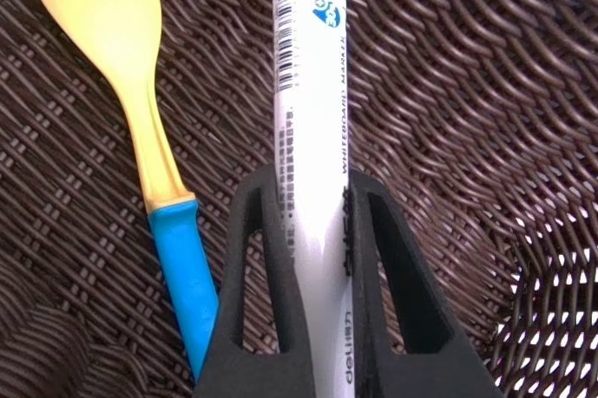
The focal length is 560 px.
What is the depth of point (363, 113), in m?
0.226
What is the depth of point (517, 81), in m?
0.182
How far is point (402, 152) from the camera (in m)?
0.228
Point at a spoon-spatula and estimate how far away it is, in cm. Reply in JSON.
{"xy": [130, 92], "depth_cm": 18.5}
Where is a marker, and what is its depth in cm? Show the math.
Position in the image: (312, 170)
Edges: (277, 188), (349, 186)
Apparent size = sqrt((349 - 277)**2 + (188 - 186)**2) = 72 px
Actual size ~ 2.2 cm
Depth = focal length * actual size / apparent size = 560 * 2.2 / 72 = 17.1 cm
